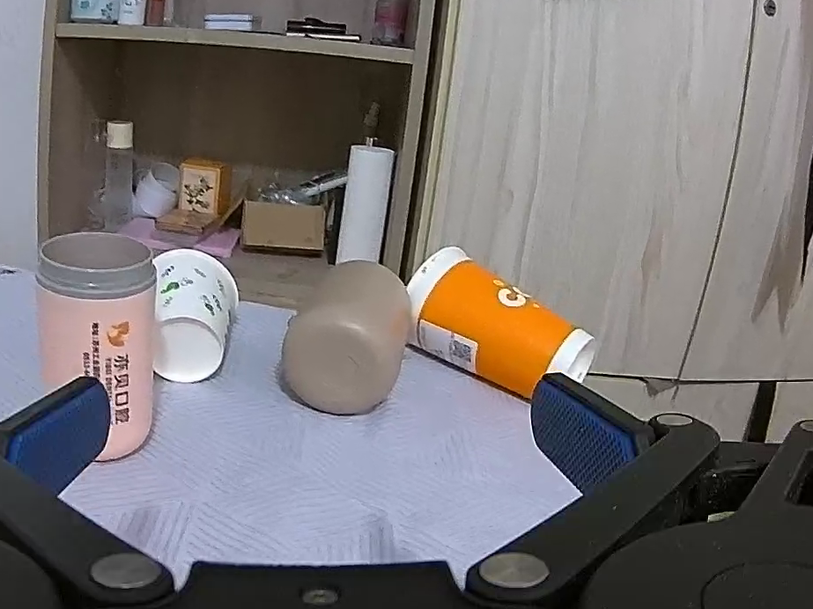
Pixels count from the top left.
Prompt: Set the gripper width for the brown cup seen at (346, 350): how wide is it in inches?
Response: Somewhere near 2.9 in.

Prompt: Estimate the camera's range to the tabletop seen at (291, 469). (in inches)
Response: Somewhere near 13.7 in.

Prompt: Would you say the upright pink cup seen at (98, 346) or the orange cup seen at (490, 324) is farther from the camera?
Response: The orange cup is the more distant one.

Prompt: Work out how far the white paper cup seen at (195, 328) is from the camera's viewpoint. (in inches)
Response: I'd say 16.2 in.

